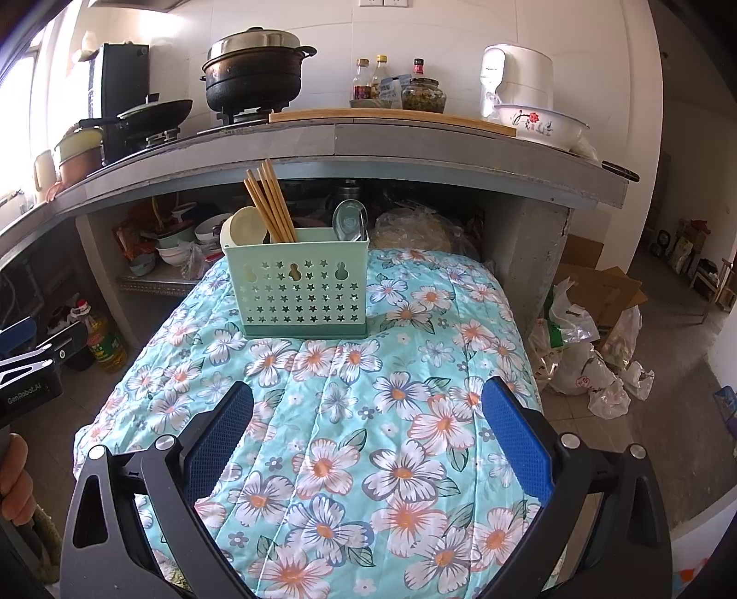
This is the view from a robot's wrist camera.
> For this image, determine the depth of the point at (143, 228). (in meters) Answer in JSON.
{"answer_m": 0.889}
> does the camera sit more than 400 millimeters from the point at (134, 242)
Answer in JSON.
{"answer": true}
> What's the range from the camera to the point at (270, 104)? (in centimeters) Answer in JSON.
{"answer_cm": 59.2}
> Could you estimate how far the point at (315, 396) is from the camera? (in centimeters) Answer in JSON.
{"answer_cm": 31.5}
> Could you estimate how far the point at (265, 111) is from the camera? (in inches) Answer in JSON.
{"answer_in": 24.5}
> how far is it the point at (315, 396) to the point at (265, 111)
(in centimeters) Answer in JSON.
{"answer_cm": 74.8}
